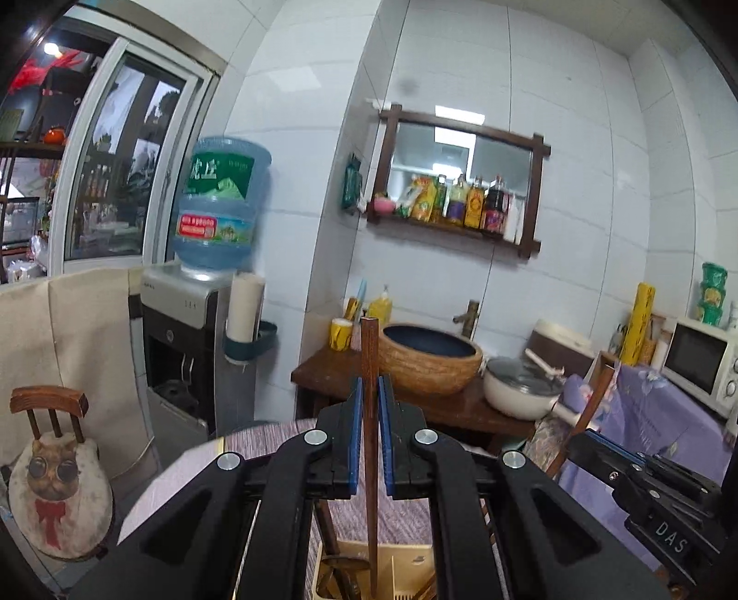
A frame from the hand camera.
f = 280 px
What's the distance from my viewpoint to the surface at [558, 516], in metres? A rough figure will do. 0.04 m
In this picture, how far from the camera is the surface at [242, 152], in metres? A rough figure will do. 0.62 m
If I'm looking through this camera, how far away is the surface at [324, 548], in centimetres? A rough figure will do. 18 cm
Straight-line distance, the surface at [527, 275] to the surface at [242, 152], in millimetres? 1144 mm
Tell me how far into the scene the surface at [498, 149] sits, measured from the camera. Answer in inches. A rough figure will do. 39 in
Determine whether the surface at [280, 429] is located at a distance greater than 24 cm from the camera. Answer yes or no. Yes
